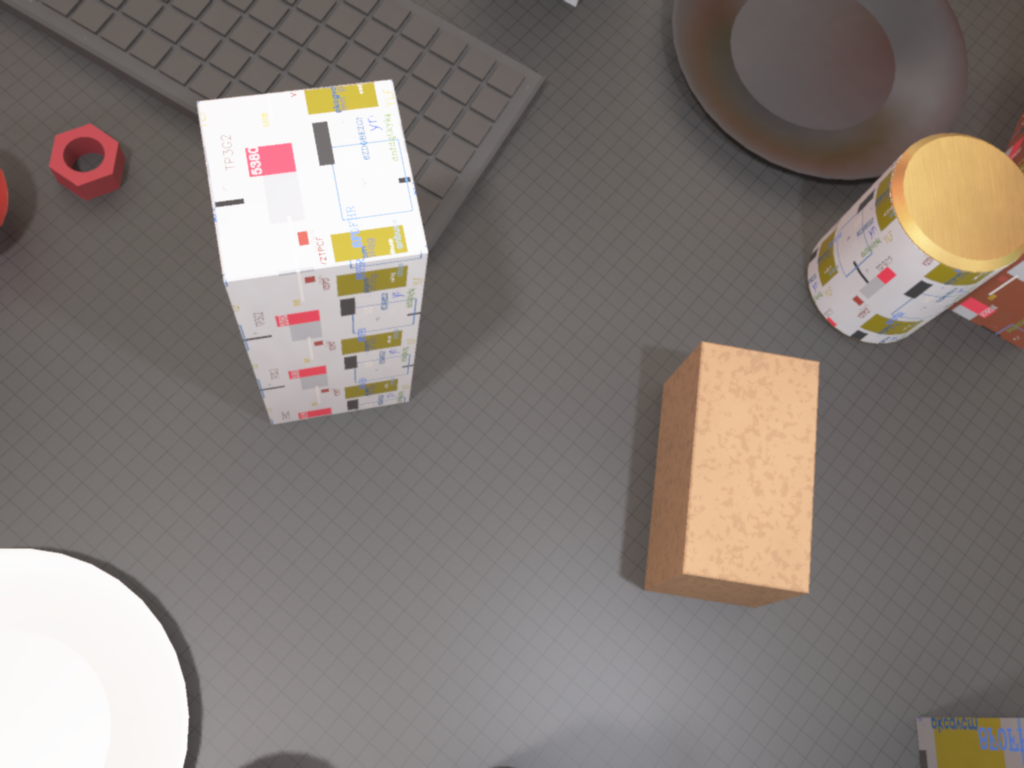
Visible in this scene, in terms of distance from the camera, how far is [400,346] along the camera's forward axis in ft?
1.52

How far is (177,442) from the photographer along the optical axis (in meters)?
0.53

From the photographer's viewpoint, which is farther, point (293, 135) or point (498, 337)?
point (498, 337)

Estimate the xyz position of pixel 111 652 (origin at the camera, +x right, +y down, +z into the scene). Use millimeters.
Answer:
(-186, 124, 487)

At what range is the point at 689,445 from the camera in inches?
19.57

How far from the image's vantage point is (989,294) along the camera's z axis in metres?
0.58

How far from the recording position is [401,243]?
372mm

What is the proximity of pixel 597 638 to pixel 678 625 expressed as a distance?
1.68 inches

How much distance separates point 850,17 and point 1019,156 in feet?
0.45

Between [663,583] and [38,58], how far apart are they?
44.1cm

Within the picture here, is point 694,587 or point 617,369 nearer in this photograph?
point 694,587

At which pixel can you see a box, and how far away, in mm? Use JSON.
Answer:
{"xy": [319, 243], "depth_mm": 368}

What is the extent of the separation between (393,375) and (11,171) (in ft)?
0.80

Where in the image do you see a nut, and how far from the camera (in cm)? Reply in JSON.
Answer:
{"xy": [83, 145], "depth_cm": 56.1}

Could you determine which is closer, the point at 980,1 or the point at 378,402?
the point at 378,402

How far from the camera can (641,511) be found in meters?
0.55

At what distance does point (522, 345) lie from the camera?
56.9 cm

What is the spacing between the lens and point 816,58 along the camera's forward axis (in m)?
0.65

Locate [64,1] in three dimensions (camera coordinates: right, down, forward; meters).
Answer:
(-0.245, -0.209, 0.576)
